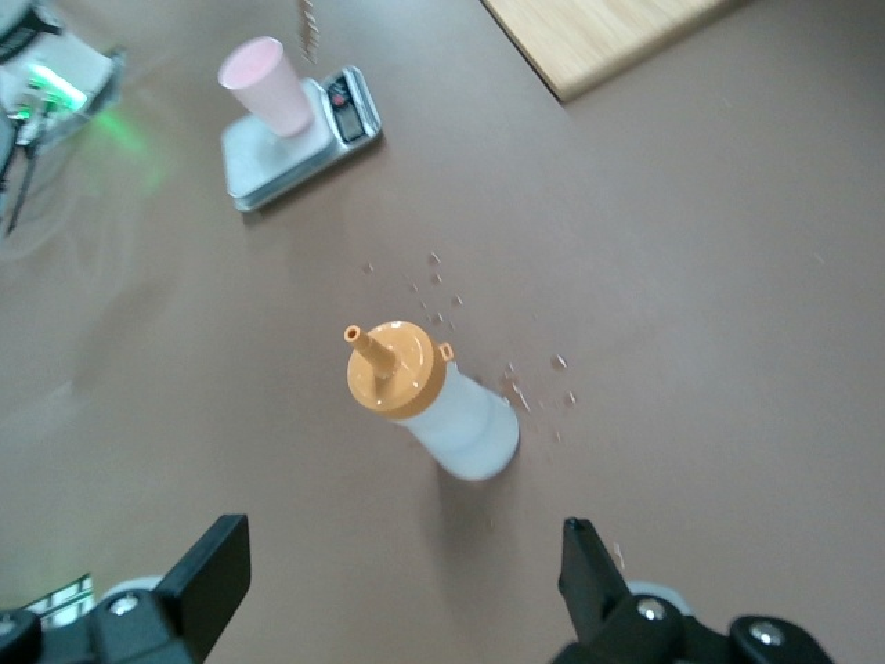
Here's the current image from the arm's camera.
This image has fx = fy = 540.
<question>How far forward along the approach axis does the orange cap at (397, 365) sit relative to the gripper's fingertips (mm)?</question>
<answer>~128 millimeters</answer>
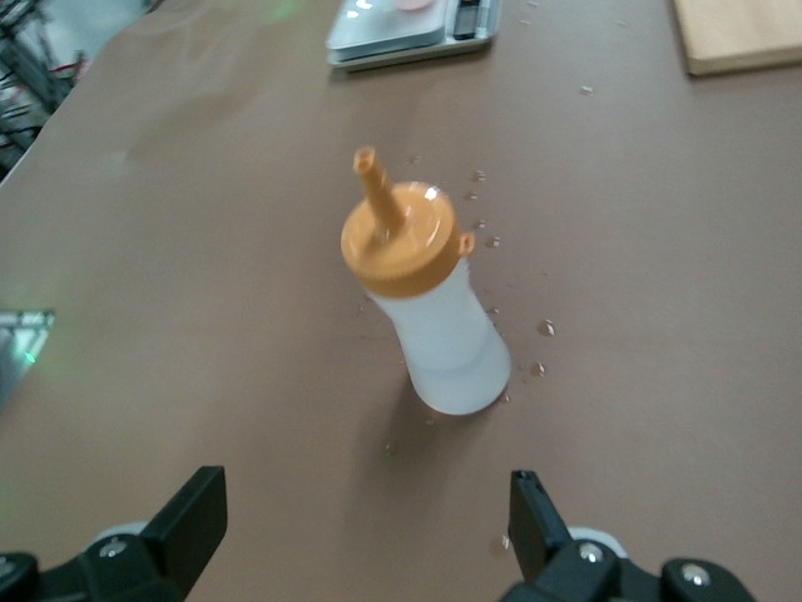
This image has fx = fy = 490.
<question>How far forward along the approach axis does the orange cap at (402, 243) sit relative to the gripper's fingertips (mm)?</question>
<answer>~57 millimeters</answer>
